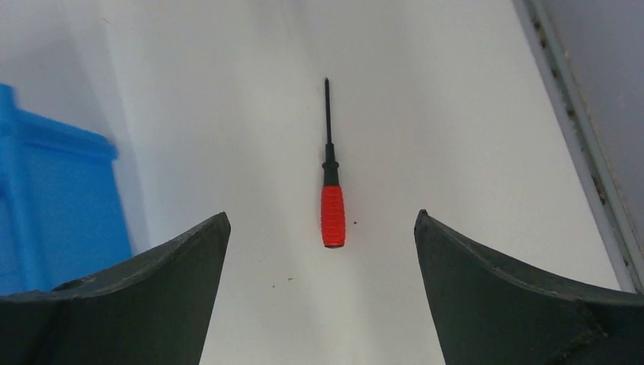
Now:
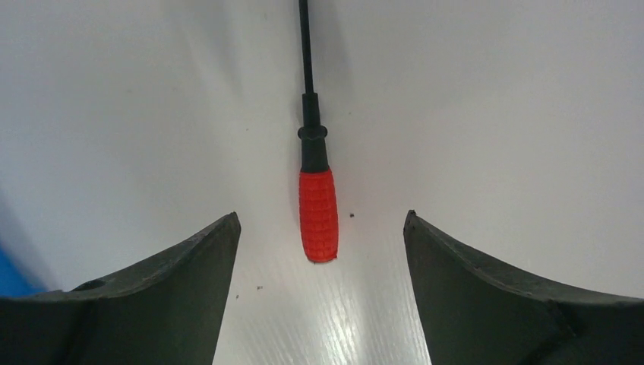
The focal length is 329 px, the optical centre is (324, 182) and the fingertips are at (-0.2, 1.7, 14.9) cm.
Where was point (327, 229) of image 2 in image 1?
[337, 221]
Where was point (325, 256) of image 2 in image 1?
[336, 241]
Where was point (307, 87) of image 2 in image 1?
[328, 140]
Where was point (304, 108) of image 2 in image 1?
[326, 152]
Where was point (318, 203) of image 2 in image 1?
[331, 204]
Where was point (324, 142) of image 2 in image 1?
[337, 171]
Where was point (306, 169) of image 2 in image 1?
[325, 184]
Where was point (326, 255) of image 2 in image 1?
[336, 241]
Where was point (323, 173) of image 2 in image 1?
[335, 186]
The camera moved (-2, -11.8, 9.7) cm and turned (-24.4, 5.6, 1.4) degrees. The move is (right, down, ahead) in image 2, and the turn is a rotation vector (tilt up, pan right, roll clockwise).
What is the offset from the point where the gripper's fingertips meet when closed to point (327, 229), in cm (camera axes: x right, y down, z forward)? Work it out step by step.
In image 1: (337, 221)
Lens distortion: small
Corrected for the turn = (337, 221) rotated by (24.4, -5.6, -1.4) degrees = (303, 77)
Parallax in y = 77 - 229 = -152 px
Pixels from centre = 77 - 182 = -105 px
Depth = (focal length * move down - pixels from centre * move ahead) / parallax = (329 * (-11.8) - (-105) * 9.7) / (-152) = (-3882.2 - (-1018.5)) / (-152) = -2863.7 / (-152) = 18.8 cm
Right of the camera = (x - centre x) * depth / focal length = (327 - 324) * 18.8 / 329 = 0.2 cm
Down from the camera = (y - centre y) * depth / focal length = (229 - 182) * 18.8 / 329 = 2.7 cm
Offset = (right, down, depth) - fingertips = (0.2, 2.7, 18.8) - (-0.2, 1.7, 14.9) = (0.4, 1.0, 3.9) cm
Is that point where the fingertips would close? no
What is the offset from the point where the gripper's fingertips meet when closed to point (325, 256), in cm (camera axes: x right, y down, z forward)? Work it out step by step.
In image 1: (336, 241)
Lens distortion: small
Corrected for the turn = (336, 241) rotated by (24.4, -5.6, -1.4) degrees = (303, 99)
Parallax in y = 99 - 256 = -157 px
Pixels from centre = 99 - 182 = -83 px
Depth = (focal length * move down - pixels from centre * move ahead) / parallax = (329 * (-11.8) - (-83) * 9.7) / (-157) = (-3882.2 - (-805.1)) / (-157) = -3077.1 / (-157) = 19.6 cm
Right of the camera = (x - centre x) * depth / focal length = (325 - 324) * 19.6 / 329 = 0.1 cm
Down from the camera = (y - centre y) * depth / focal length = (256 - 182) * 19.6 / 329 = 4.4 cm
Offset = (right, down, depth) - fingertips = (0.1, 4.4, 19.6) - (-0.2, 1.7, 14.9) = (0.3, 2.7, 4.7) cm
Is that point where the fingertips would close? no
